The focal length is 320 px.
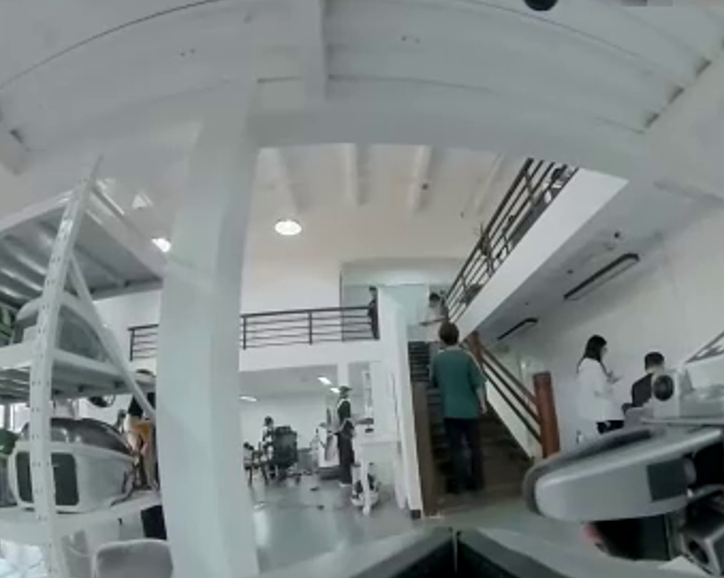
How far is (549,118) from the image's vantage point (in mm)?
1603

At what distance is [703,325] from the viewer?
6.044ft

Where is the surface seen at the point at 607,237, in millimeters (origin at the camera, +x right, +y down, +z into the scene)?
(2396, -668, 2711)

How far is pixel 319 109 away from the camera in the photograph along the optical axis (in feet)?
5.138

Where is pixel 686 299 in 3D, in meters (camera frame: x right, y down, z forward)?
(2.947, -0.111, 2.069)

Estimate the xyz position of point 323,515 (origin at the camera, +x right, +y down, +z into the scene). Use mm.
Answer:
(-541, 2336, 2939)

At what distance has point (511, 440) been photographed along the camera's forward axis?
3.270 metres

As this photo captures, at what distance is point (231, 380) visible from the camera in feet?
3.968

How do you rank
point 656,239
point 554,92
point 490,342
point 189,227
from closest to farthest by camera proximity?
point 189,227 < point 554,92 < point 656,239 < point 490,342

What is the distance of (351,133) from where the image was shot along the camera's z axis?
1.697m

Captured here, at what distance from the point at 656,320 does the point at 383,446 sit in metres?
3.305

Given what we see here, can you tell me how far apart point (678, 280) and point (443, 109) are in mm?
2732

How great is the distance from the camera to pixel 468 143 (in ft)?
5.641

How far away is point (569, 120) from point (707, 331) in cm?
223.5

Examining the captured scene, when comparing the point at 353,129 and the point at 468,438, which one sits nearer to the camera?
the point at 353,129

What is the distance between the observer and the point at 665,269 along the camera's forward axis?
2364 mm

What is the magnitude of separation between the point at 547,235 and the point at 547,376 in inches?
57.75

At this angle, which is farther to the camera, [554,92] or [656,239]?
[656,239]

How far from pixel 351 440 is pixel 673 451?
4.950 meters

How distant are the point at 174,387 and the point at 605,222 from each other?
10.145ft

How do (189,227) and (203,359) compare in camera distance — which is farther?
(189,227)

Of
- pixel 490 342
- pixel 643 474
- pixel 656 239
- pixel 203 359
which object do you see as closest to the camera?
pixel 643 474

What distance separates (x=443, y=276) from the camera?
265.91 inches
